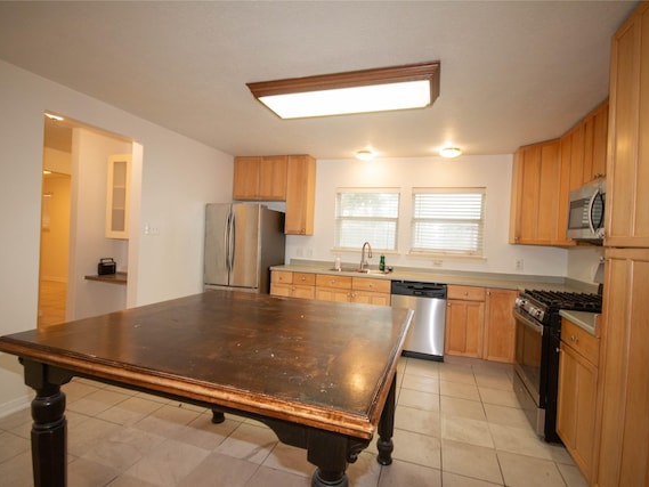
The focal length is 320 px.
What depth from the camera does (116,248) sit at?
13.6 ft

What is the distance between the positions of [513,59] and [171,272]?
366 cm

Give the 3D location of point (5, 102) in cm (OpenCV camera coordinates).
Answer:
(-219, -97, 216)

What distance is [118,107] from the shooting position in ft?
9.47

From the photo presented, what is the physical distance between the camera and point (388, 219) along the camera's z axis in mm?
4342

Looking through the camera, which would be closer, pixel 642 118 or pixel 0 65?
pixel 642 118

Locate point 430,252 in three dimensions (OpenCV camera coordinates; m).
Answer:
(1.39, 0.12, 4.14)

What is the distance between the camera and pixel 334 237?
179 inches

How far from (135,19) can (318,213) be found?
3195 mm

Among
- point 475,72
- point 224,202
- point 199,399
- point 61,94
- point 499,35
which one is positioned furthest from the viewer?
point 224,202

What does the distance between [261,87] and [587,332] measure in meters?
2.53

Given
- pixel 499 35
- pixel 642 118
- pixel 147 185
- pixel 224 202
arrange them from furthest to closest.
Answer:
pixel 224 202, pixel 147 185, pixel 499 35, pixel 642 118

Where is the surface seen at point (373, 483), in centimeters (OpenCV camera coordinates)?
(27, 132, 174)

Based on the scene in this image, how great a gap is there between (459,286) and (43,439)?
3468 millimetres

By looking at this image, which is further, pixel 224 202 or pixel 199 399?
pixel 224 202

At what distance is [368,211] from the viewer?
444 centimetres

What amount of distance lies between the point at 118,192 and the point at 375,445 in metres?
3.96

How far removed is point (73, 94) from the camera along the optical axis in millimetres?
2539

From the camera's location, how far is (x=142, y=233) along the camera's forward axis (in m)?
3.23

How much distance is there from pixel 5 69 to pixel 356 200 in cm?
358

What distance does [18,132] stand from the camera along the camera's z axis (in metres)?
2.24

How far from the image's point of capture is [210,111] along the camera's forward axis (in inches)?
113
